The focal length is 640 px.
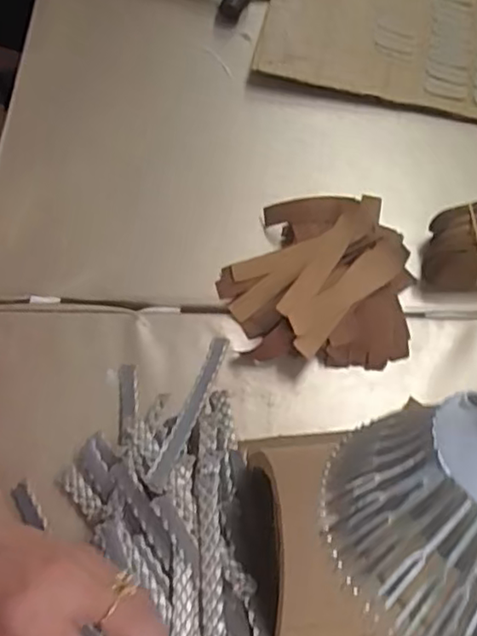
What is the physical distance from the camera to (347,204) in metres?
0.512

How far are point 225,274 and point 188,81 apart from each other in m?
0.262

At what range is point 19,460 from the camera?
0.432 m

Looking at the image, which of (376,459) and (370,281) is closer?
(376,459)

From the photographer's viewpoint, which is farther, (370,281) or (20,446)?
(370,281)

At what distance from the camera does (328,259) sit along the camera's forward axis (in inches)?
19.38

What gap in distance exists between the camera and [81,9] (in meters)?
0.707

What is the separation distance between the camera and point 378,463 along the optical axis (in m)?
0.202

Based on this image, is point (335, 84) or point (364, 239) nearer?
point (364, 239)

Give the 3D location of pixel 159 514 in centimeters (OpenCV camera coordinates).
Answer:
(-4.8, 12.0, 39.2)

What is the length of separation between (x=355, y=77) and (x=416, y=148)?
93 millimetres

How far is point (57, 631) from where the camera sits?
0.278 metres

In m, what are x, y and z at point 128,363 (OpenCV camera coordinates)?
(-0.082, 0.034, 0.476)

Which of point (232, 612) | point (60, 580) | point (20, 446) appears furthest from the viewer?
point (20, 446)

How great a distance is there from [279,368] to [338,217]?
0.426 ft

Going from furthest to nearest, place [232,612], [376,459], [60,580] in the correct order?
[232,612], [60,580], [376,459]

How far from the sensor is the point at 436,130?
2.003 ft

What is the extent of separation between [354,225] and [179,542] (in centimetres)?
27.0

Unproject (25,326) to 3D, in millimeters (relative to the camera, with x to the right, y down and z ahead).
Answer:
(-159, 7, 479)

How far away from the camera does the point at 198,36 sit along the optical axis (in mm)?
667

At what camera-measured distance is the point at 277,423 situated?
0.458m

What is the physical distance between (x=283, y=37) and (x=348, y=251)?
268mm

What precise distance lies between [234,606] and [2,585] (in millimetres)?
144
